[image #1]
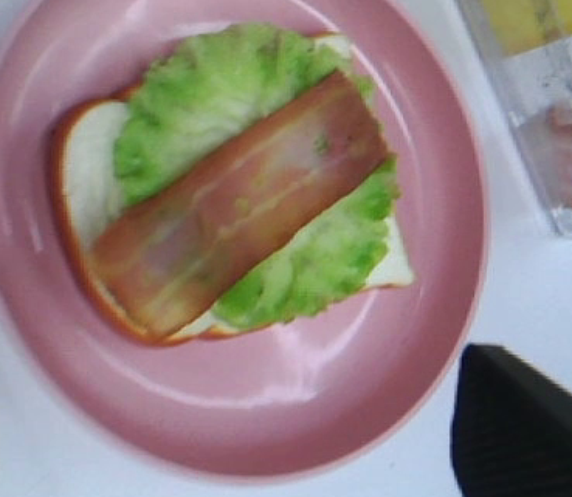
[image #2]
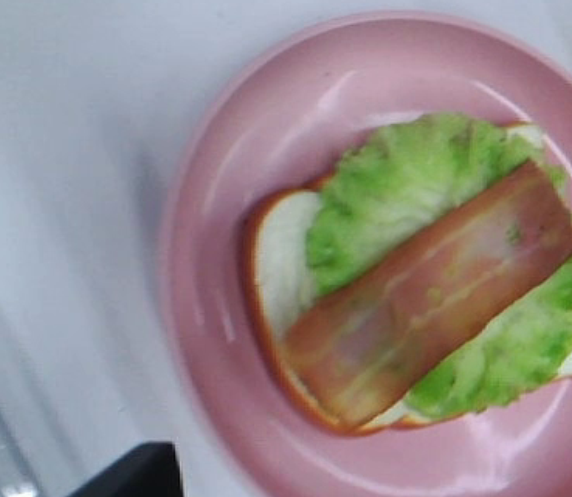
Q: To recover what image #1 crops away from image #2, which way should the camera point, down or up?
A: Up.
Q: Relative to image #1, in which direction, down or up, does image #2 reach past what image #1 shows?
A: Up.
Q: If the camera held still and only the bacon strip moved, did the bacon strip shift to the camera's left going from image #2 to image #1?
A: Yes.
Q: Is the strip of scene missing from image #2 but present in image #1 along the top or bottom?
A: Bottom.
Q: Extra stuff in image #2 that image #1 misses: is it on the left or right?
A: Left.
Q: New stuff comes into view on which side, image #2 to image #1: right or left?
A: Right.
